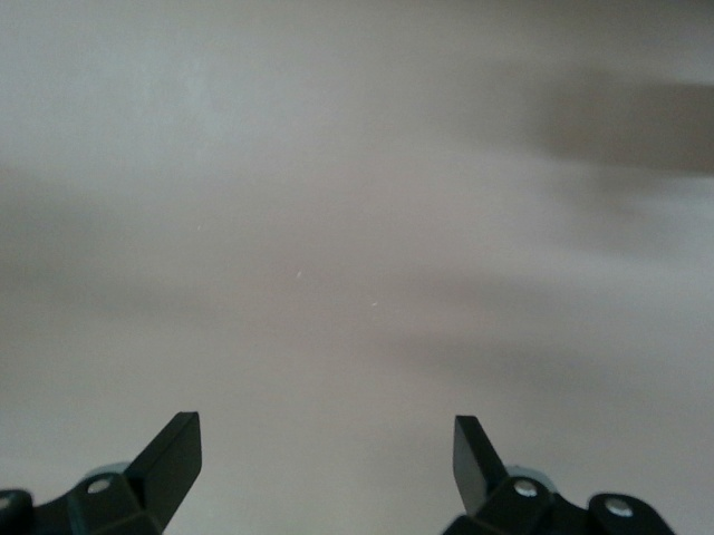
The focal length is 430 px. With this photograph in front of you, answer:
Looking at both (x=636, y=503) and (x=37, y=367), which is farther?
(x=37, y=367)

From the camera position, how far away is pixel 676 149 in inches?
19.20

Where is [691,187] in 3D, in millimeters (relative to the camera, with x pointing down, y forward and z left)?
(-95, 497, -385)

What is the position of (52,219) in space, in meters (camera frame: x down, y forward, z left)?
(-0.061, 0.515, 0.370)

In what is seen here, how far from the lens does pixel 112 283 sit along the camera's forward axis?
53.2cm

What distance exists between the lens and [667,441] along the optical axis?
0.566 meters

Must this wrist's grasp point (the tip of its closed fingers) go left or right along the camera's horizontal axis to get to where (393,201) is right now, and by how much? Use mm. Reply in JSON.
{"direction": "right", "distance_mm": 50}

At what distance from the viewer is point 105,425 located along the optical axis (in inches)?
22.58

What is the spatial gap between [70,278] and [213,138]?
9.94 inches

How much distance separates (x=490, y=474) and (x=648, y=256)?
513 mm

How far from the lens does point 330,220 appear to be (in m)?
0.511

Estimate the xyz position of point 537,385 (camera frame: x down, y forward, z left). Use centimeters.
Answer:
(14.9, 55.1, -22.7)

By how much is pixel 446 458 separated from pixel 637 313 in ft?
1.003

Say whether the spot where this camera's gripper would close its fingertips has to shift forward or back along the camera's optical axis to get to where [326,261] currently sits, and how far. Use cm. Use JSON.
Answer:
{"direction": "forward", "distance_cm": 35.7}

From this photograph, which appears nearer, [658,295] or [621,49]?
[621,49]

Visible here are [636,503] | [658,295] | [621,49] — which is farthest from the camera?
[658,295]

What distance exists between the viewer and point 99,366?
55.5 cm

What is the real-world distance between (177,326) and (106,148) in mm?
226

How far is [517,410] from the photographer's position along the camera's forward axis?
0.559m

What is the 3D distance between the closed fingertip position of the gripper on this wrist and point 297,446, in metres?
0.454

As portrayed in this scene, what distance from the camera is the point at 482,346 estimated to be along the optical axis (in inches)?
21.32

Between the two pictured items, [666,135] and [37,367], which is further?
[37,367]

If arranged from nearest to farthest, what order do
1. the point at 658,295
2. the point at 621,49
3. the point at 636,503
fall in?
1. the point at 636,503
2. the point at 621,49
3. the point at 658,295

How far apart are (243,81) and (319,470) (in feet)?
1.640

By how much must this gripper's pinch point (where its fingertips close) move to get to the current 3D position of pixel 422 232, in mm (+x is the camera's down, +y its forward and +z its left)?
(-103, 348, -85)

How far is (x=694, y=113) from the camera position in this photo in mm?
479

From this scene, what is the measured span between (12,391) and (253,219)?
1.322ft
